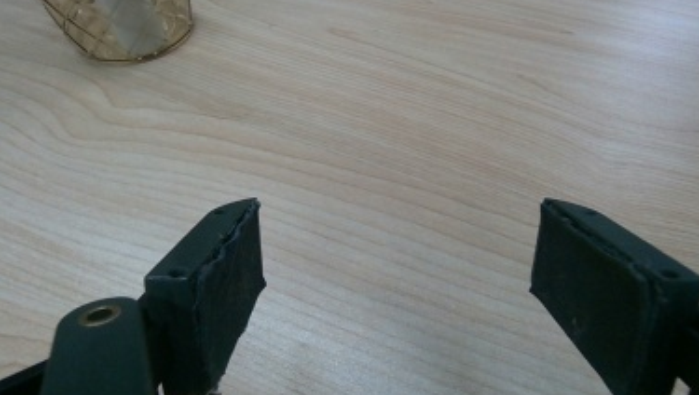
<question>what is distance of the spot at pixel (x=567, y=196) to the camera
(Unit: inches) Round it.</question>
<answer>roughly 7 inches</answer>
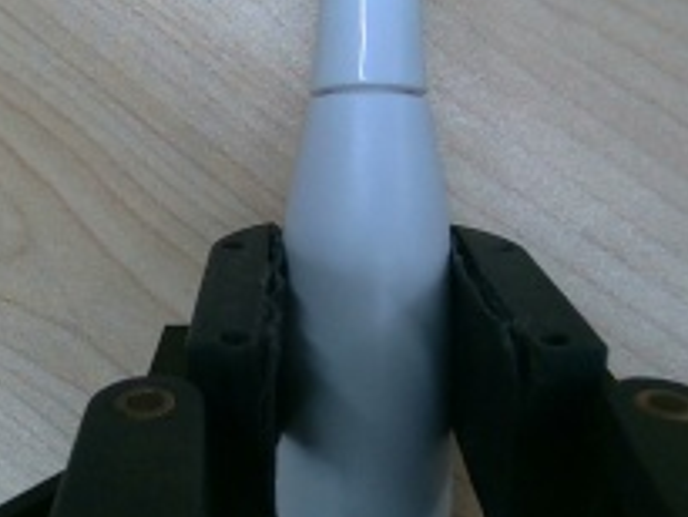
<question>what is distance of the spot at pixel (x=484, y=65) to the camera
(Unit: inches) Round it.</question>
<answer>roughly 4 inches</answer>
